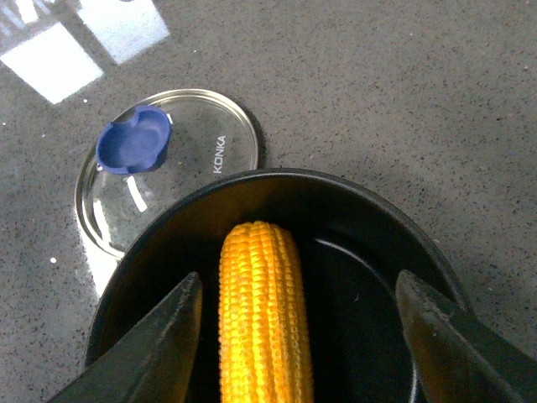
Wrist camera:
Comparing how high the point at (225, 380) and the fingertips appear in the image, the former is lower.
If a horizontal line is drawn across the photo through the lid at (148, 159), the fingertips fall below it.
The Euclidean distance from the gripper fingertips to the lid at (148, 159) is 166 mm.
